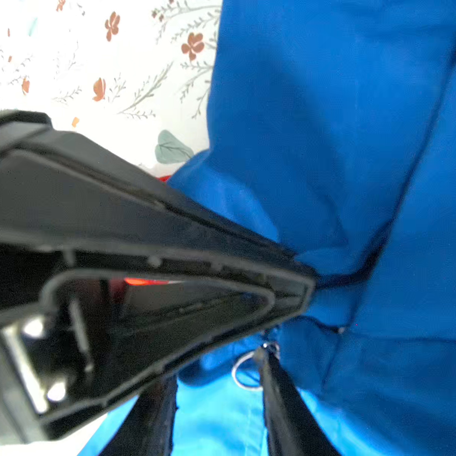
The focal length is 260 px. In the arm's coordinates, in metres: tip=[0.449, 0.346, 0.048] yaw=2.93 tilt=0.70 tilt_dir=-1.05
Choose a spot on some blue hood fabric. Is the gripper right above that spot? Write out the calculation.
Blue hood fabric: pixel (404, 122)
Spot straight below the gripper: (257, 339)
Offset right in the image ≈ 0.057 m
Offset up in the image ≈ 0.080 m
Image right, in the arm's axes = (cos(yaw), sin(yaw)) = (cos(2.93), sin(2.93)) = (-0.978, 0.210)
Image up, in the arm's axes = (-sin(yaw), cos(yaw)) = (-0.210, -0.978)
Move = offset right × image right + offset up × image up = 0.057 × (-0.978, 0.210) + 0.080 × (-0.210, -0.978) = (-0.073, -0.066) m
Goal = tip + move = (0.449, 0.346) + (-0.073, -0.066) = (0.376, 0.280) m
Length of the move = √((-0.073)² + (-0.066)²) = 0.098 m
Lined up (within 0.02 m)? 0.098 ≥ 0.02, so no
